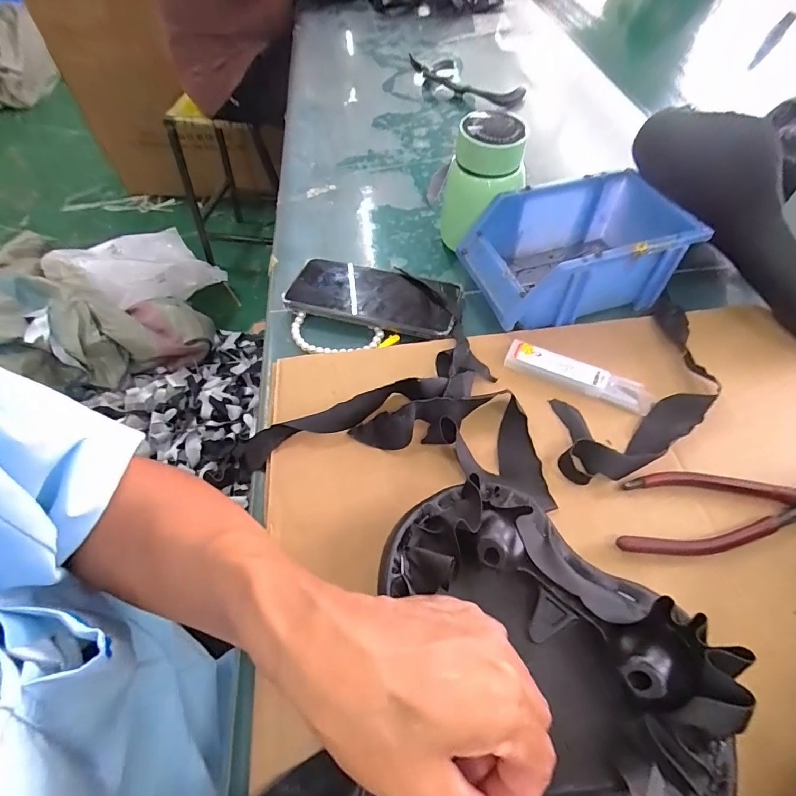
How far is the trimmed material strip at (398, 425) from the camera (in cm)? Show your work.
Edge pixels: (239, 461), (555, 502)
Real size across the line of sight ≈ 24.4 cm
Size in the image = √((555 - 239)² + (502 - 461)²) = 319 px
Focal length ≈ 420 px
Depth = focal length × real size / size in the image = 420 × 24.4 / 319 = 32.1 cm
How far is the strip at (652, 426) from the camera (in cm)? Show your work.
Edge pixels: (562, 473), (690, 351)
Real size across the line of sight ≈ 13.9 cm
Size in the image = √((690 - 562)² + (473 - 351)²) = 177 px
Depth = focal length × real size / size in the image = 420 × 13.9 / 177 = 33.0 cm
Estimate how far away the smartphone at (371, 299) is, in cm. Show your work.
Edge pixels: (289, 285), (455, 321)
Real size across the line of sight ≈ 16.2 cm
Size in the image = √((455 - 289)² + (321 - 285)²) = 170 px
Depth = focal length × real size / size in the image = 420 × 16.2 / 170 = 40.0 cm
